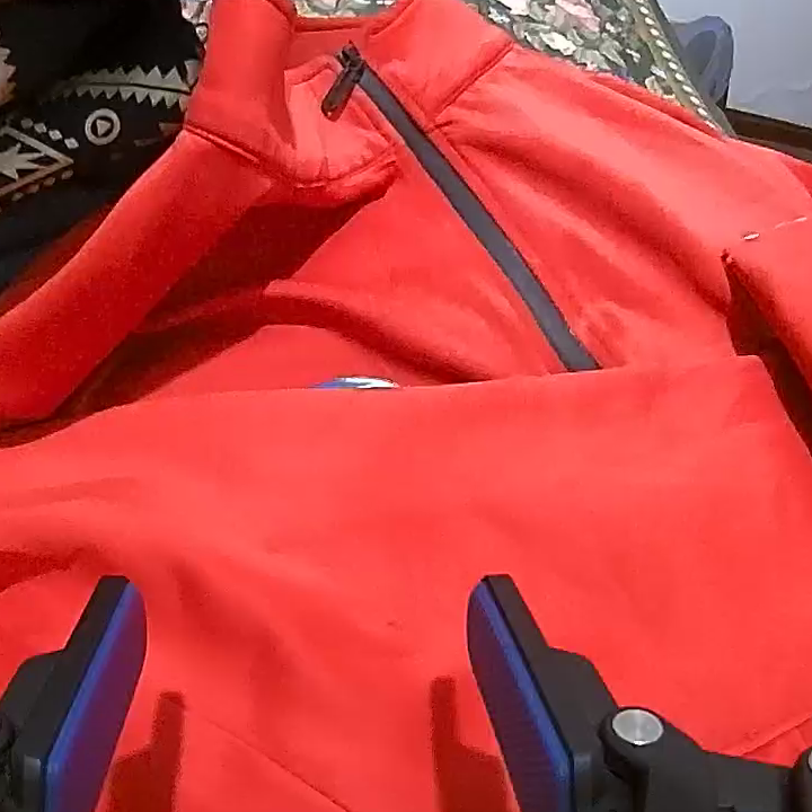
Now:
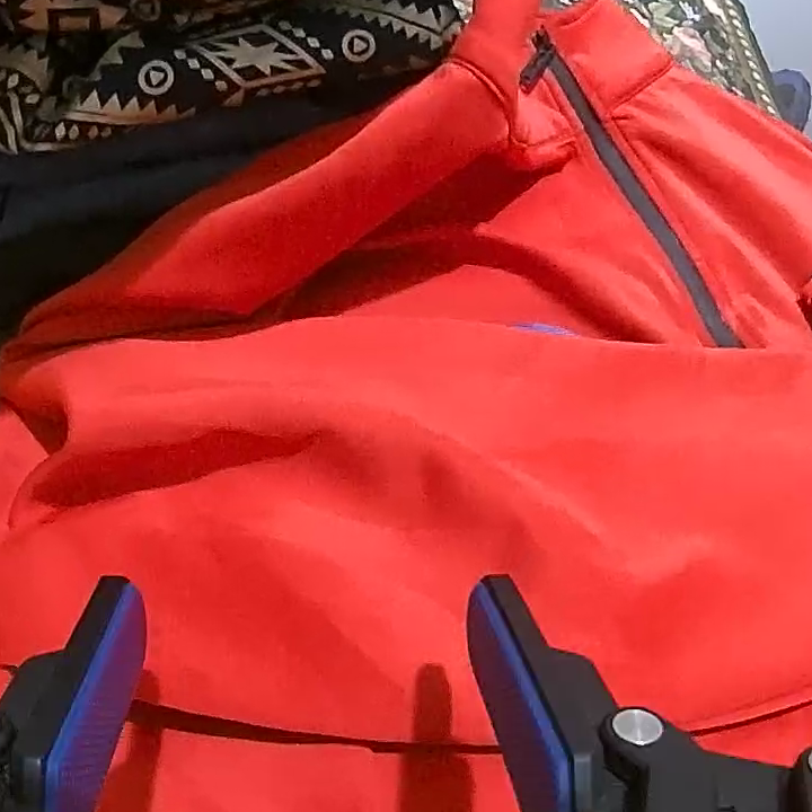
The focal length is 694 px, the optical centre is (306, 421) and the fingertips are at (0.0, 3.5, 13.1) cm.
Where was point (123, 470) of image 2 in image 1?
out of view
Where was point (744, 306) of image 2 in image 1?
[599, 314]
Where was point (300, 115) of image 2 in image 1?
[76, 202]
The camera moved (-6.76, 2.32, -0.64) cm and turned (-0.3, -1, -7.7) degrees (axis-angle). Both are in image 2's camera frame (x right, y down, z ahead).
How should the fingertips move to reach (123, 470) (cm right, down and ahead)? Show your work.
In image 1: out of view, so can't triangulate
Depth ≈ 20.8 cm
Right of the camera = (x - centre x) · depth / focal length = (123 - 306) · 20.8 / 694 = -5.5 cm
Down from the camera = (y - centre y) · depth / focal length = (470 - 421) · 20.8 / 694 = 1.5 cm
From the fingertips = (right, down, depth) - fingertips = (-5.5, 1.5, 20.8) - (0.0, 3.5, 13.1) = (-5.5, -2.0, 7.7) cm
If I closed now, would that point be between the fingertips? no
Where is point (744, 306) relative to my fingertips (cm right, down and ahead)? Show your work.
In image 1: (599, 314)
Lens distortion: too large to triangulate
Depth ≈ 25.4 cm
Right of the camera ≈ 19.0 cm
Down from the camera ≈ -5.0 cm
From the fingertips = (right, down, depth) - fingertips = (19.0, -5.0, 25.4) - (0.0, 3.5, 13.1) = (19.0, -8.5, 12.3) cm
If I closed now, would that point be between the fingertips? no
